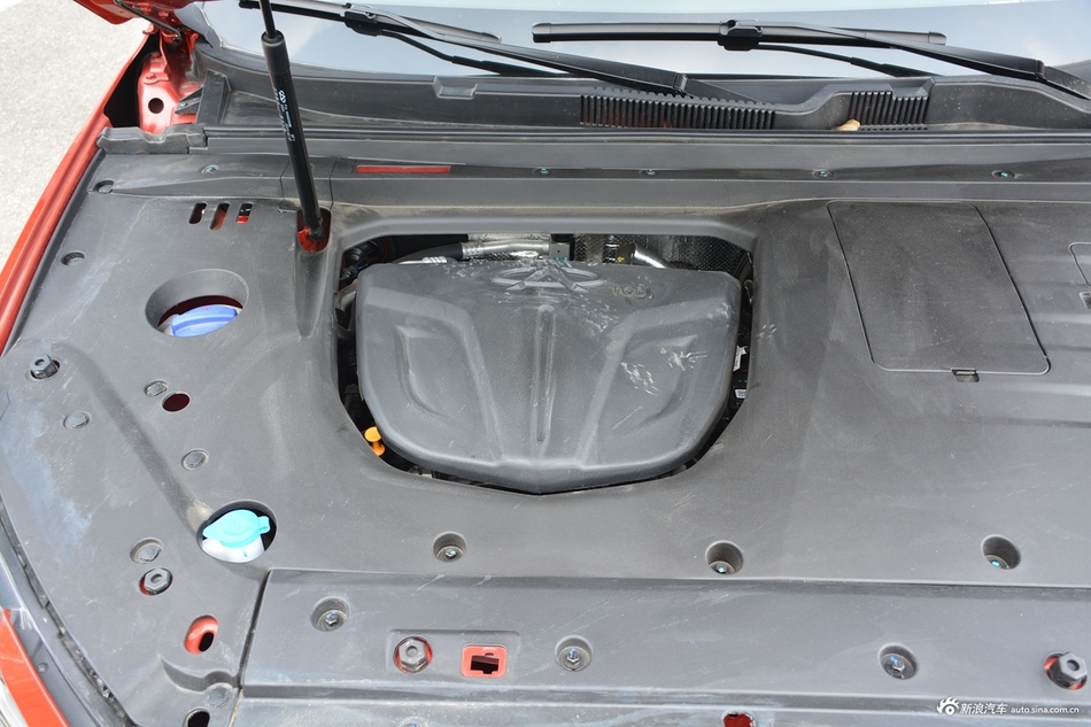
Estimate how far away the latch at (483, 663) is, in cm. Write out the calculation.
Endpoints: (461, 661), (506, 661)
Real size ~ 3.9 cm
Size in pixels = 506 - 461 = 45 px
Focal length ~ 1000 px
Distance = focal length * real size / size in pixels = 1000 * 3.9 / 45 = 86.7 cm
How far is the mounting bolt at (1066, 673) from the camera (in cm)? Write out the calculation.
Endpoints: (1045, 671), (1087, 671)
Real size ~ 3.6 cm
Size in pixels = 1087 - 1045 = 42 px
Distance = focal length * real size / size in pixels = 1000 * 3.6 / 42 = 85.7 cm
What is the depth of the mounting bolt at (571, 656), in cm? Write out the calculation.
Endpoints: (556, 654), (591, 654)
Real size ~ 3.1 cm
Size in pixels = 591 - 556 = 35 px
Distance = focal length * real size / size in pixels = 1000 * 3.1 / 35 = 88.6 cm
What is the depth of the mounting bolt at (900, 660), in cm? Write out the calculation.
Endpoints: (880, 662), (916, 662)
Real size ~ 3.2 cm
Size in pixels = 916 - 880 = 36 px
Distance = focal length * real size / size in pixels = 1000 * 3.2 / 36 = 88.9 cm
